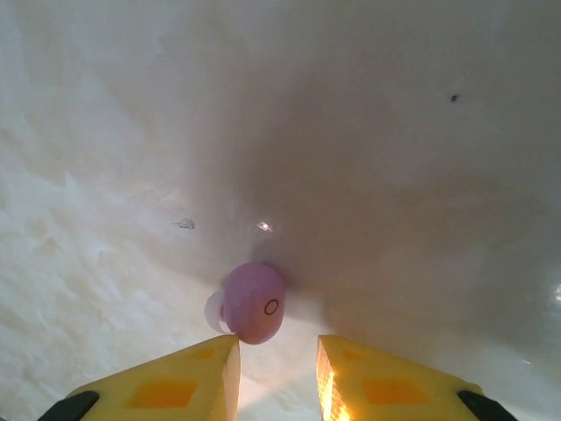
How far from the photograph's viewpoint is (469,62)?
0.06 meters

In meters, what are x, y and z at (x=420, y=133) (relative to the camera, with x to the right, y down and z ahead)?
(0.027, -0.015, 0.071)

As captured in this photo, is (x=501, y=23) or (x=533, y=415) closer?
(x=501, y=23)

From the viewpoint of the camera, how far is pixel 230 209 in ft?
0.31

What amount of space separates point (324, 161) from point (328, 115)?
1.0 centimetres

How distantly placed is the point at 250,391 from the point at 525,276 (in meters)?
0.09

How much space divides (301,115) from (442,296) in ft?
0.17

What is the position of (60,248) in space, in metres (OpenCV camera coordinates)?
(-0.080, 0.014, 0.132)

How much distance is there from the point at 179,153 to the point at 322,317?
57 millimetres

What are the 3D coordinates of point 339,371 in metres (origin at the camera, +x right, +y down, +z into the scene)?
(0.011, 0.031, 0.071)

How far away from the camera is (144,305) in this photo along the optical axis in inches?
4.93

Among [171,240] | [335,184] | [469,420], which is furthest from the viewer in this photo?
[171,240]

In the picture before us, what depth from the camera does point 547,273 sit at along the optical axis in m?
0.07

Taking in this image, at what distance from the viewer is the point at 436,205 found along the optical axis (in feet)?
0.25

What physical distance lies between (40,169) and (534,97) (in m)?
0.14

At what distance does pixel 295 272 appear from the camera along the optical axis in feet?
0.31

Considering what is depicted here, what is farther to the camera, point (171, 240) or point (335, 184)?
point (171, 240)

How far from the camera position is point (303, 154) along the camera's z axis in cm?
8.2

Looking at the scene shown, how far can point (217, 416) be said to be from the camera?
0.215 ft

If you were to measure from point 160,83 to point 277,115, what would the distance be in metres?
0.03

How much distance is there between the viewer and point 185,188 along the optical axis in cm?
9.8

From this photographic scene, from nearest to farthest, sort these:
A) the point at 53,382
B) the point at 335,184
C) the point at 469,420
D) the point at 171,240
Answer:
the point at 469,420
the point at 335,184
the point at 171,240
the point at 53,382
